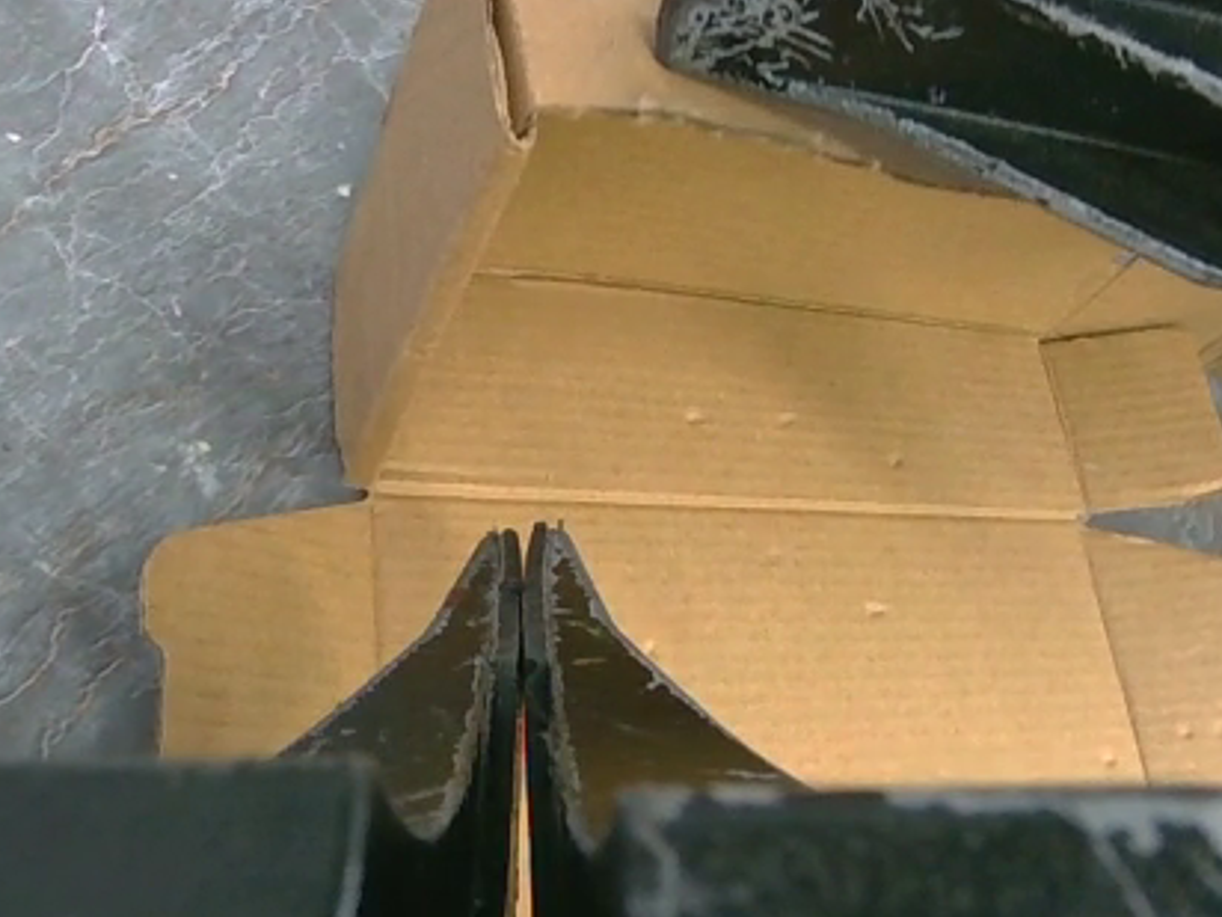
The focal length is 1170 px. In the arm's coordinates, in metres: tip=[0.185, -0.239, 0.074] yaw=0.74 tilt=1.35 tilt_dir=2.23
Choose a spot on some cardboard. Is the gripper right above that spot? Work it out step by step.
Cardboard: at (823, 399)
Going straight down, the gripper lands at: (401, 682)
Gap right in the picture ≈ 0.090 m
Gap up in the picture ≈ 0.067 m
Picture right, in the arm's axes = (cos(yaw), sin(yaw)) = (cos(0.74), sin(0.74)) = (0.738, 0.674)
Picture up, in the arm's axes = (-sin(yaw), cos(yaw)) = (-0.674, 0.738)
Move = gap right × picture right + gap up × picture up = 0.090 × (0.738, 0.674) + 0.067 × (-0.674, 0.738) = (0.021, 0.110) m
New position = tip + move = (0.185, -0.239) + (0.021, 0.110) = (0.206, -0.129) m
Distance to move = √(0.021² + 0.110²) = 0.112 m
Lined up (within 0.02 m)? 0.112 ≥ 0.02, so no
